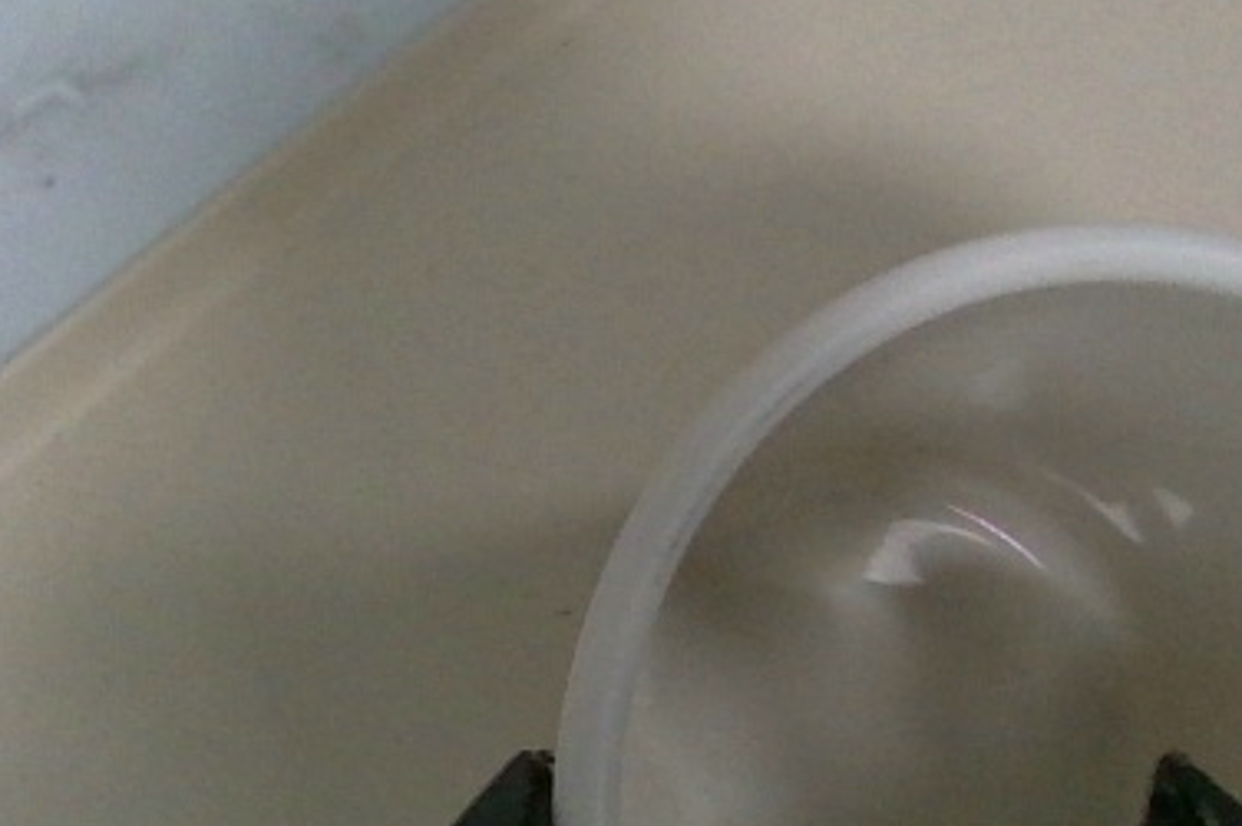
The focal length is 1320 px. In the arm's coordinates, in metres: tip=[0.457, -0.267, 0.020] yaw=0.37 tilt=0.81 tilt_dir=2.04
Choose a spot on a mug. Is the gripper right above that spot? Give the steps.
Mug: pixel (1075, 507)
Spot straight below the gripper: (812, 811)
Offset right in the image ≈ 0.034 m
Offset up in the image ≈ 0.038 m
Image right, in the arm's axes = (cos(yaw), sin(yaw)) = (cos(0.37), sin(0.37)) = (0.932, 0.362)
Image up, in the arm's axes = (-sin(yaw), cos(yaw)) = (-0.362, 0.932)
Move = offset right · image right + offset up · image up = 0.034 · (0.932, 0.362) + 0.038 · (-0.362, 0.932) = (0.018, 0.048) m
Target = tip + move = (0.457, -0.267) + (0.018, 0.048) = (0.475, -0.219) m
Length of the move = √(0.018² + 0.048²) = 0.051 m
Lined up (within 0.02 m)? 0.051 ≥ 0.02, so no
